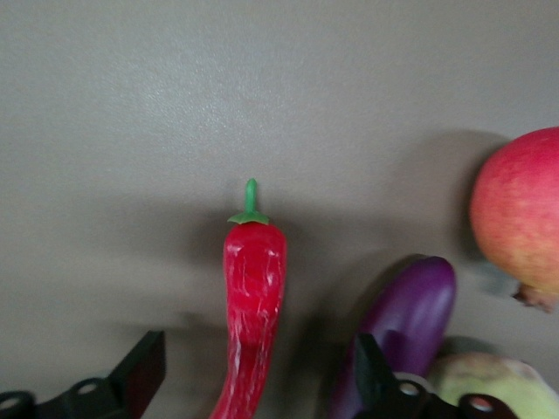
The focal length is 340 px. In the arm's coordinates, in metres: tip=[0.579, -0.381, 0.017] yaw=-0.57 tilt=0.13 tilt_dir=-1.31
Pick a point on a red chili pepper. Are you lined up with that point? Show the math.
Red chili pepper: pixel (253, 288)
Spot straight below the gripper: (260, 338)
Offset right in the picture ≈ -0.003 m
Offset up in the picture ≈ 0.027 m
Picture right, in the arm's axes = (cos(yaw), sin(yaw)) = (cos(-0.57), sin(-0.57)) = (0.842, -0.540)
Picture up, in the arm's axes = (-sin(yaw), cos(yaw)) = (0.540, 0.842)
Move = offset right × picture right + offset up × picture up = -0.003 × (0.842, -0.540) + 0.027 × (0.540, 0.842) = (0.012, 0.024) m
Goal = tip + move = (0.579, -0.381) + (0.012, 0.024) = (0.591, -0.357) m
Length of the move = √(0.012² + 0.024²) = 0.027 m
Lined up (within 0.02 m)? 0.027 ≥ 0.02, so no
